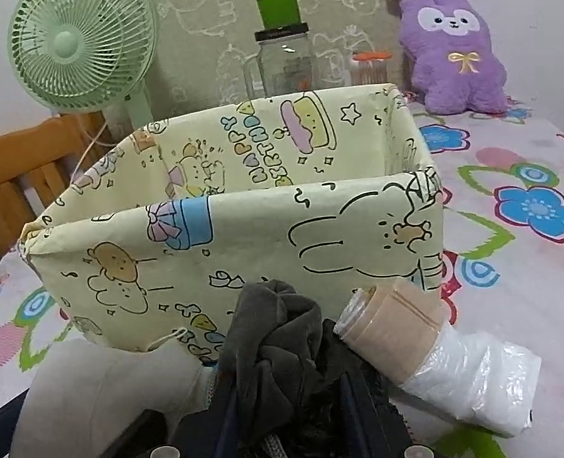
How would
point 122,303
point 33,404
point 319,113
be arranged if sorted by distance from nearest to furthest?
point 33,404, point 122,303, point 319,113

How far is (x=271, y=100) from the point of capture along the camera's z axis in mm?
261

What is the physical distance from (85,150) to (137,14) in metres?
0.355

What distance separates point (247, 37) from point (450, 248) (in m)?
0.506

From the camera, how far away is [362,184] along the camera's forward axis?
126 mm

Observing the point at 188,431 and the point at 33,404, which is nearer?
the point at 188,431

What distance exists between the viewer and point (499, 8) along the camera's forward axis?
0.489 meters

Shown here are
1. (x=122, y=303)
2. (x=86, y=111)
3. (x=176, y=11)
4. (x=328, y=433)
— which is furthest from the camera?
(x=176, y=11)

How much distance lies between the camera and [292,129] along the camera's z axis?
0.265 metres

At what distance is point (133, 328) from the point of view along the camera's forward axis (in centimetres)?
18.3

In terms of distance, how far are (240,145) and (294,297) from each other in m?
0.170

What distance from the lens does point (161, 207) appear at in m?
0.141

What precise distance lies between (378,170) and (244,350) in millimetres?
189

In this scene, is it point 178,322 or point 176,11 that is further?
point 176,11

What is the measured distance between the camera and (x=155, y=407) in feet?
0.417

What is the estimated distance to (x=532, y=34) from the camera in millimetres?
497

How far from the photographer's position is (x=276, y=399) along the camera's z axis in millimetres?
105

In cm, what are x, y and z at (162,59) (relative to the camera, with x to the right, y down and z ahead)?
(-20.7, -30.3, 61.3)

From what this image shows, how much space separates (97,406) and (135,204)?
16.1 centimetres

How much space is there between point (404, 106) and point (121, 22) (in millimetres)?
367

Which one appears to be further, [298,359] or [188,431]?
[298,359]

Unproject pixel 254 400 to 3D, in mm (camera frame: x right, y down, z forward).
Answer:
(-8, 50, 105)

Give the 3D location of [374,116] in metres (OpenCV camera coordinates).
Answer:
(0.062, -0.078, 0.252)
